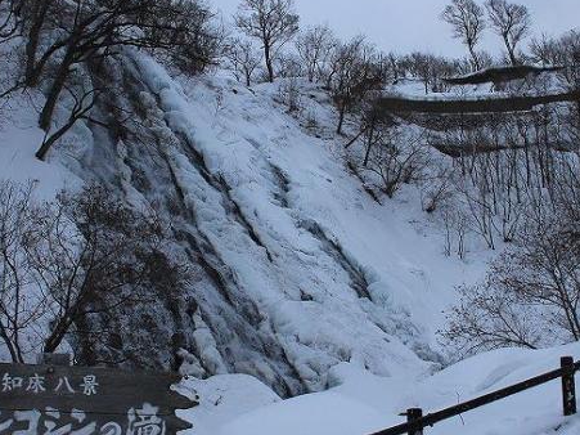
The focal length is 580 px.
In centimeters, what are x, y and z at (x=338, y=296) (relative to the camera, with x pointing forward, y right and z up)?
(2029, 171, -277)

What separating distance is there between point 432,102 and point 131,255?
118 ft

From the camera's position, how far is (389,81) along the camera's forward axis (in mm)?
51171

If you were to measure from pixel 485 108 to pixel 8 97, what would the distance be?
35.1 m

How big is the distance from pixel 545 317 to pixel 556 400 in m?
15.8

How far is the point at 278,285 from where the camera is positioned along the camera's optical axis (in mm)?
18959

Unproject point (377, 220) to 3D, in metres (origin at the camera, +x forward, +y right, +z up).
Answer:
(30.92, 4.64, -0.19)

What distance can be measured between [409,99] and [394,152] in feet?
38.0

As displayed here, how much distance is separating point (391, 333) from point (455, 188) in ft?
60.2

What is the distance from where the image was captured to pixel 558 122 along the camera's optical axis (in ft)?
133

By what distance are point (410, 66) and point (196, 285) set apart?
46.5 meters

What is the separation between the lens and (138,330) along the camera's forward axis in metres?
14.0

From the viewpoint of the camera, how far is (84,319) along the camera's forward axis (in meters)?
12.6

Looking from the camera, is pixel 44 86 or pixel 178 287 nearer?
pixel 178 287

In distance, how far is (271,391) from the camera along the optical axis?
577 inches

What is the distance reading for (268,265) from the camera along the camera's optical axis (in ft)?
64.3

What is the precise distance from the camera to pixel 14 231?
40.5 feet

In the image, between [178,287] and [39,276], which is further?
[178,287]

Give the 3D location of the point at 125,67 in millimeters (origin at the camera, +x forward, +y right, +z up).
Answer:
(24501, -6768, 6144)

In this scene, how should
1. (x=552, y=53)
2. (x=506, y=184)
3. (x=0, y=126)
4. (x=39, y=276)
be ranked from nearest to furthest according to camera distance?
(x=39, y=276) < (x=0, y=126) < (x=506, y=184) < (x=552, y=53)

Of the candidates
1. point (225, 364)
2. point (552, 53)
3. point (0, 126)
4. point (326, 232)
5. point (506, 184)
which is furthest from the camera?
point (552, 53)

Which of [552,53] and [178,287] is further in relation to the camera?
[552,53]

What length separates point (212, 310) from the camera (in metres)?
16.3
